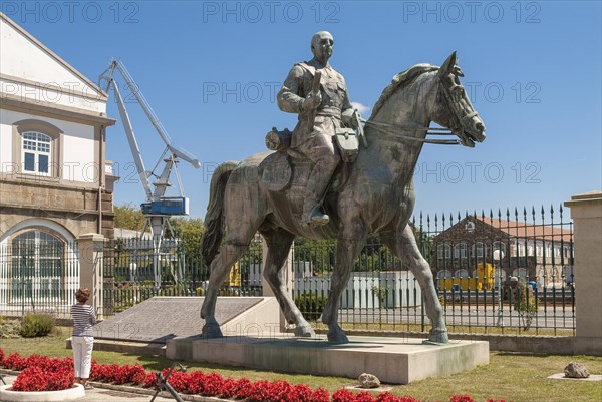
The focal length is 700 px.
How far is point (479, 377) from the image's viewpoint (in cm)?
866

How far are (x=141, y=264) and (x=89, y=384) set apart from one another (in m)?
10.9

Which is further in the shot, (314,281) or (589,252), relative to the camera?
(314,281)

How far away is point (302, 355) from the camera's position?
30.0 ft

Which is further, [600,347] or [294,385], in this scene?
[600,347]

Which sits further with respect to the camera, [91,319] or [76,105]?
[76,105]

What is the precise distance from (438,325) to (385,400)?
2.82 m

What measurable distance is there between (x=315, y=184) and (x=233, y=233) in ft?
6.37

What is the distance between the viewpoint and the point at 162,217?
6369cm

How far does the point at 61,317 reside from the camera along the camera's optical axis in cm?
2205

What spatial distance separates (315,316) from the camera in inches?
680

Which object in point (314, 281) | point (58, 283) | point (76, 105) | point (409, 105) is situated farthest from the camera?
point (76, 105)

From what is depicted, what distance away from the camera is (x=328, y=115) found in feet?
30.4

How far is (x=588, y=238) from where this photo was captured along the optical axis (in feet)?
39.4

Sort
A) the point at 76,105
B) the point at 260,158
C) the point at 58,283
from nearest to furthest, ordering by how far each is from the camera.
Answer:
1. the point at 260,158
2. the point at 58,283
3. the point at 76,105

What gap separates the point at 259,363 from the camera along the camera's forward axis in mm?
9758

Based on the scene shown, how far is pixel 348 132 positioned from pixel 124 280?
12974mm

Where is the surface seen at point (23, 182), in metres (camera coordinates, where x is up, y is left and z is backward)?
(0.81, 12.52, -31.73)

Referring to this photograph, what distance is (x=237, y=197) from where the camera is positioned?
1030 centimetres

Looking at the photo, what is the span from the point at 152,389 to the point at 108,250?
12.0 meters

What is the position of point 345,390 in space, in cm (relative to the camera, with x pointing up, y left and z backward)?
(-186, -44, -690)

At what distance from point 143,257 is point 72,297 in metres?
5.61

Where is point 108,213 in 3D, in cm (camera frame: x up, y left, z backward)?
(-61, 972, -3559)
